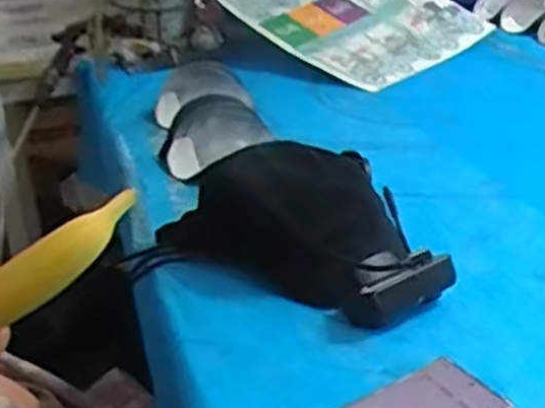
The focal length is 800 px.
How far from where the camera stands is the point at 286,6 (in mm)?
1452

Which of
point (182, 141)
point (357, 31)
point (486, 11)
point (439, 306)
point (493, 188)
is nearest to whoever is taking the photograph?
point (439, 306)

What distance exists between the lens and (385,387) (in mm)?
593

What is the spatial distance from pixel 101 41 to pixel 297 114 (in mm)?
546

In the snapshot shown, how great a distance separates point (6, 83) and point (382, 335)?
1235mm

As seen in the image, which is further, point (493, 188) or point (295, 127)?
point (295, 127)

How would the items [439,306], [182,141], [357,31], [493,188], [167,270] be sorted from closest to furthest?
1. [439,306]
2. [167,270]
3. [493,188]
4. [182,141]
5. [357,31]

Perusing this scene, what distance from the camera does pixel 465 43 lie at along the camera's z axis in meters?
1.48

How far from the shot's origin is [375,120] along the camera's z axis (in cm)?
120.3

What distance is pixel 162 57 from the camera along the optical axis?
59.23 inches

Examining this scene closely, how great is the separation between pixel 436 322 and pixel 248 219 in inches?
8.89

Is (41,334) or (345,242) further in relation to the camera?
(41,334)

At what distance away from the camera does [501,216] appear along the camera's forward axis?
856 millimetres

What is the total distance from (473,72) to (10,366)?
0.89 m

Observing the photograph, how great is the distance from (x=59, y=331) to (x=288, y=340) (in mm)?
609

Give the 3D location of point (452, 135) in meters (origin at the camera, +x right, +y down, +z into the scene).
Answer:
(0.255, -0.097, 1.126)

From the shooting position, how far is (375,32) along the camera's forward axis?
4.740ft

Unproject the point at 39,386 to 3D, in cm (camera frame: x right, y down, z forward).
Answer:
(-26.1, 20.4, 90.5)

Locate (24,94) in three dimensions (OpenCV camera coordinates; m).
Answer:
(-0.519, -0.229, 1.706)

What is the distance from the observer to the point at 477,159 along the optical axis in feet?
3.40

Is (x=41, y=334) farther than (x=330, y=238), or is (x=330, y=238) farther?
(x=41, y=334)

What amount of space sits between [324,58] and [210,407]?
2.787 feet

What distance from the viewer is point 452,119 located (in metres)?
1.19
